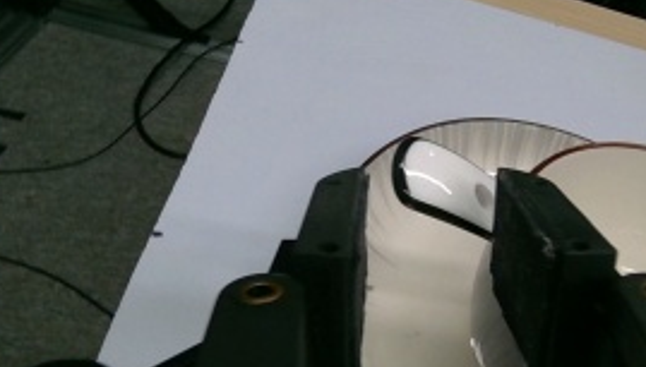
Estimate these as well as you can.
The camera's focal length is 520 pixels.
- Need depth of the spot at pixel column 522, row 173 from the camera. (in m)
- 0.10 m
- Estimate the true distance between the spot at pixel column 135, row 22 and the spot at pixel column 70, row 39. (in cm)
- 14 cm
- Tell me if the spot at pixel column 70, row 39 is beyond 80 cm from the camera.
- Yes
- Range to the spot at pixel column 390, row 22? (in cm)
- 31 cm
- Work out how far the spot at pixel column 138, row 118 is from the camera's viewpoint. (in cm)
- 112 cm
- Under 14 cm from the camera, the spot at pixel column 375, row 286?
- No
